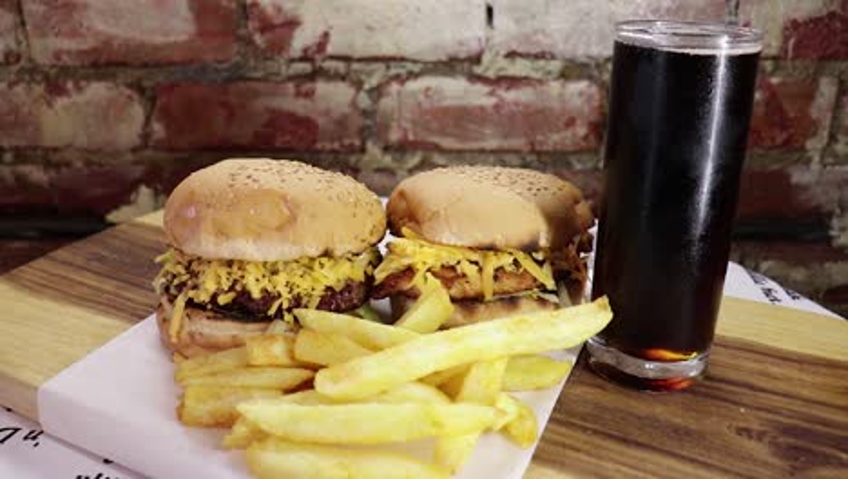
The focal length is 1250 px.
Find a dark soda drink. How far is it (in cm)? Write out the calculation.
Position in the image: (669, 196)
Edge pixels: (647, 385), (691, 26)
Apparent size = √((691 − 647)² + (385 − 26)²) = 362 px
True size ≈ 17.3 cm
Depth = focal length × true size / apparent size = 1250 × 17.3 / 362 = 59.7 cm
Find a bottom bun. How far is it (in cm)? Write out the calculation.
Position in the image: (481, 309)
Edge pixels: (392, 311), (558, 305)
Apparent size = √((558 − 392)² + (311 − 305)²) = 166 px
True size ≈ 8.7 cm
Depth = focal length × true size / apparent size = 1250 × 8.7 / 166 = 65.5 cm
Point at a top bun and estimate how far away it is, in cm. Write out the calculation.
Position in the image: (272, 213)
Edge pixels: (165, 211), (385, 215)
Apparent size = √((385 − 165)² + (215 − 211)²) = 220 px
True size ≈ 11.1 cm
Depth = focal length × true size / apparent size = 1250 × 11.1 / 220 = 63.1 cm
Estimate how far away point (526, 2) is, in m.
0.815
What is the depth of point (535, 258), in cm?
65.7
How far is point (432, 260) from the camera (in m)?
0.644
